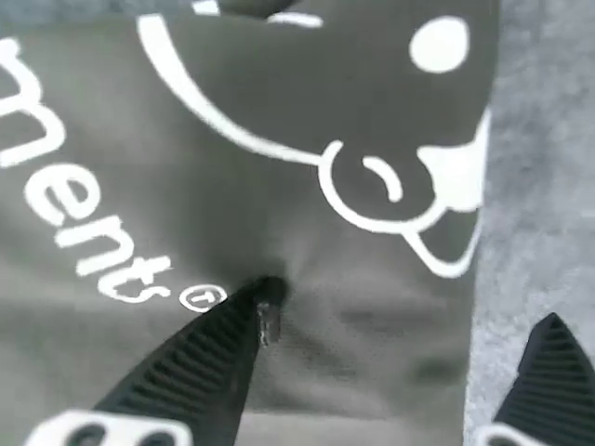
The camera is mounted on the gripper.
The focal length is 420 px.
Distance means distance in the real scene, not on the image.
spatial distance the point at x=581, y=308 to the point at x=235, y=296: 0.116 m.
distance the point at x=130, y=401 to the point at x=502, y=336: 0.123 m.
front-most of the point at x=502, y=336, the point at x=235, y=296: The point at x=235, y=296.
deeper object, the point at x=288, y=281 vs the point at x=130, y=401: The point at x=288, y=281.
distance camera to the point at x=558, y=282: 0.136 m.
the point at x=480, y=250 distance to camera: 0.126 m.
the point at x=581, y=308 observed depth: 0.143 m.
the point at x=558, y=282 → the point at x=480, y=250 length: 0.032 m.
